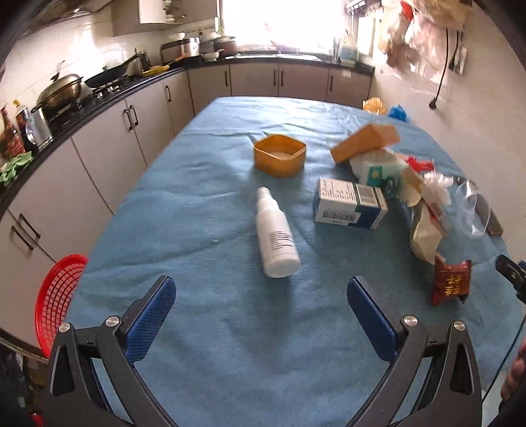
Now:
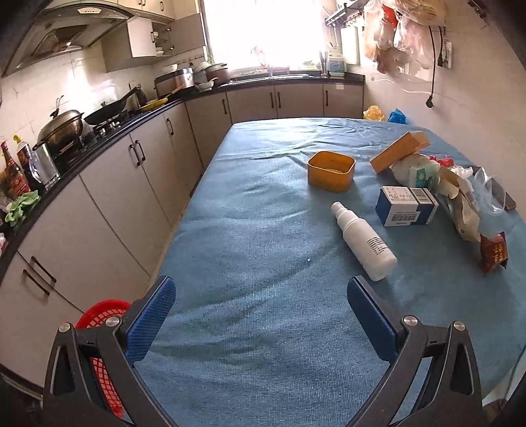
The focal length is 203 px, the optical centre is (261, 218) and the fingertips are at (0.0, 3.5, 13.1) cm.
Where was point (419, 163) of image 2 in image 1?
[380, 159]
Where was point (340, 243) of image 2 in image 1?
[254, 230]
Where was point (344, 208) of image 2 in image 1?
[267, 195]
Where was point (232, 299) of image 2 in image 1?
[142, 264]
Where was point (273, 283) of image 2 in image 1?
[177, 256]
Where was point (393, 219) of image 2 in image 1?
[325, 215]
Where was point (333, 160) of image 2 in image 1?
[288, 144]
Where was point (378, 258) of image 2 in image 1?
[273, 254]
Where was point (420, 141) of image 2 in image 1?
[383, 135]
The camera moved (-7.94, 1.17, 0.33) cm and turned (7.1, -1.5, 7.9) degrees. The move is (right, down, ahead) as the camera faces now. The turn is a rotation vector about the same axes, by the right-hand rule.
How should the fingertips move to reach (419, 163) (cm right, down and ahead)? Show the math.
Match in image 1: (380, 159)
Lens distortion: too large to triangulate
Depth by eye ≈ 21.5 cm
Right of the camera ≈ 22.4 cm
Down from the camera ≈ -7.9 cm
Offset = (right, down, depth) - fingertips = (22.4, -7.9, 21.5) - (0.0, 3.5, 13.1) = (22.4, -11.4, 8.4) cm
Would closing now pinch that exact spot? no
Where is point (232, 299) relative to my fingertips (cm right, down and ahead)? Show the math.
Match in image 1: (142, 264)
Lens distortion: too large to triangulate
Depth by eye ≈ 16.2 cm
Right of the camera ≈ -2.5 cm
Down from the camera ≈ 6.9 cm
Offset = (right, down, depth) - fingertips = (-2.5, 6.9, 16.2) - (0.0, 3.5, 13.1) = (-2.5, 3.4, 3.1) cm
Would closing now pinch that exact spot? no
